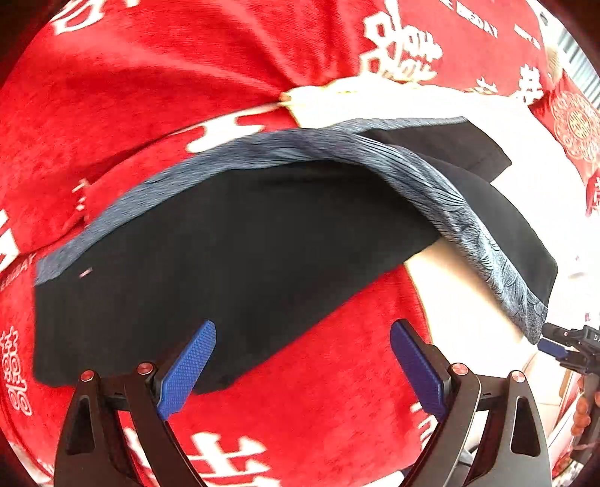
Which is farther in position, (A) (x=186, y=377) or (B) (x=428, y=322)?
(B) (x=428, y=322)

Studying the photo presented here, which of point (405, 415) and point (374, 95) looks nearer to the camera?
point (405, 415)

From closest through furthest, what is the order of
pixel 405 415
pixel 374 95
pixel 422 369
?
pixel 422 369, pixel 405 415, pixel 374 95

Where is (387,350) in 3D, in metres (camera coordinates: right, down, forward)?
(0.077, 0.087, 0.183)

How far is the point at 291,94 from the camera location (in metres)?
0.275

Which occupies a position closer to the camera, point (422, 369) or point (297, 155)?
point (422, 369)

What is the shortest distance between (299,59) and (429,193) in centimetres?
24.3

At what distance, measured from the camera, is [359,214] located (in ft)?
0.700

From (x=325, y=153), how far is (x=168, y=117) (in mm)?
210

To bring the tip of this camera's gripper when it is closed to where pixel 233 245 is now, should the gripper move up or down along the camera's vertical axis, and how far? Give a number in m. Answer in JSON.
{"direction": "up", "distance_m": 0.041}

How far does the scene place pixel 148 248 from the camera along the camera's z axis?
0.648 ft

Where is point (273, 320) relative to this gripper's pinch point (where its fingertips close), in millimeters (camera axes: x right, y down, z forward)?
(-22, 22, 55)

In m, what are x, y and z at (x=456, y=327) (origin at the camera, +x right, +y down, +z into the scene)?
(0.162, 0.078, 0.190)

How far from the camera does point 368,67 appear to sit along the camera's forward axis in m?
0.271

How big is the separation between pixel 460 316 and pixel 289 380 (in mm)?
184

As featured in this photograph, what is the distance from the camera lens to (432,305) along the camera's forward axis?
0.644 feet

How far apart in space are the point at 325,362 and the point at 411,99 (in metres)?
0.450

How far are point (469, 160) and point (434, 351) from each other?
14.17 inches

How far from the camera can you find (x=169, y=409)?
0.058 metres

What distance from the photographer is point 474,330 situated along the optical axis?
0.189 meters

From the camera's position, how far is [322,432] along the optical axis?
0.527ft

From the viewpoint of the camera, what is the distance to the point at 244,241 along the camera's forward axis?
0.667ft

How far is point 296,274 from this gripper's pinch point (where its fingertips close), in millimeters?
68

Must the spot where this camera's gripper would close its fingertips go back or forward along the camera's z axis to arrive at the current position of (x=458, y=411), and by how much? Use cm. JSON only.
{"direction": "back", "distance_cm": 8.6}

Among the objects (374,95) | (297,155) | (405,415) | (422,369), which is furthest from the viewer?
(374,95)

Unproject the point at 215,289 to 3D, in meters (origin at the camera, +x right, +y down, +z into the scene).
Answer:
(-0.074, 0.032, 0.190)

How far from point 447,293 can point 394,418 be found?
136 mm
